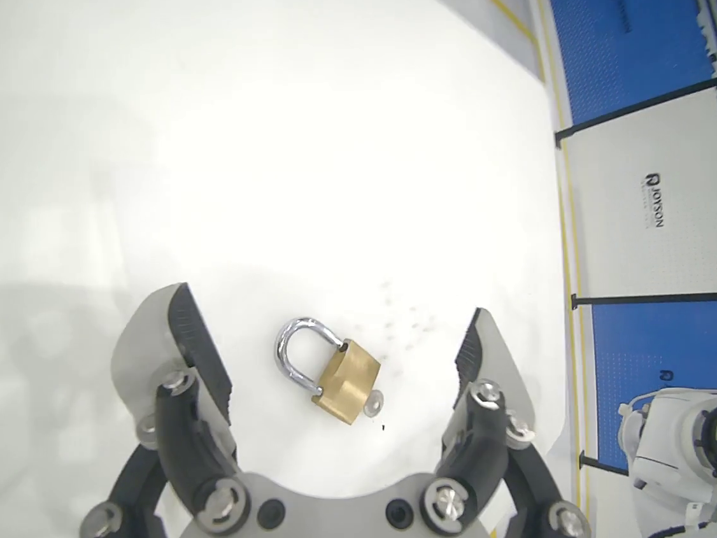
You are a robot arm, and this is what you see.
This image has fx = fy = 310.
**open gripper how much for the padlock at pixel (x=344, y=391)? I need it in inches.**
1.6 in or so.

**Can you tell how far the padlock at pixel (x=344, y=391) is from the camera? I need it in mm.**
183 mm from the camera.

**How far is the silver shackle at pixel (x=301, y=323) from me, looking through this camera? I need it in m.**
Approximately 0.179 m.

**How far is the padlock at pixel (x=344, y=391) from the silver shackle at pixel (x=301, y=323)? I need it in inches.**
The distance is about 1.9 in.

